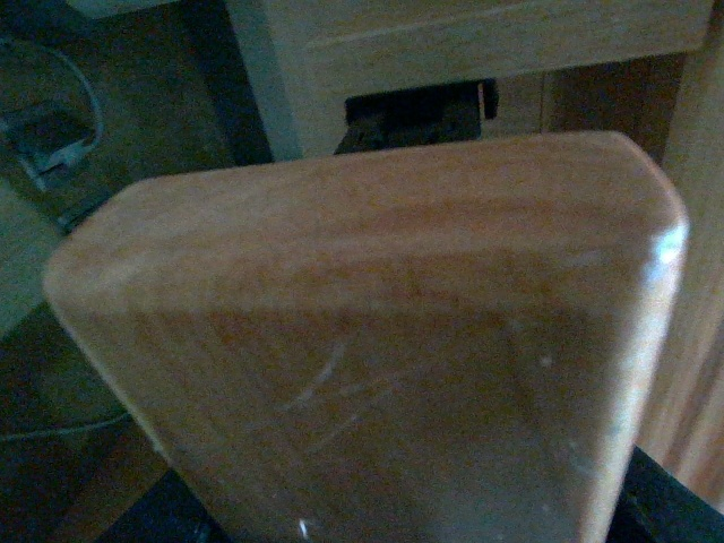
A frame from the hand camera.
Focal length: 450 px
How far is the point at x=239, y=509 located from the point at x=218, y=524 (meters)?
The distance is about 0.004 meters.

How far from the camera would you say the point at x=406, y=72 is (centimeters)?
Somewhere near 8.6 centimeters.

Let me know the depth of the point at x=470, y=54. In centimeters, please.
8.4 centimeters from the camera.

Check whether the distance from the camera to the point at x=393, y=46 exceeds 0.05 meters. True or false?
true

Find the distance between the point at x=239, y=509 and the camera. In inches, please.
Around 2.4 inches.

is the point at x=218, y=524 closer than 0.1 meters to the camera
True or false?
true

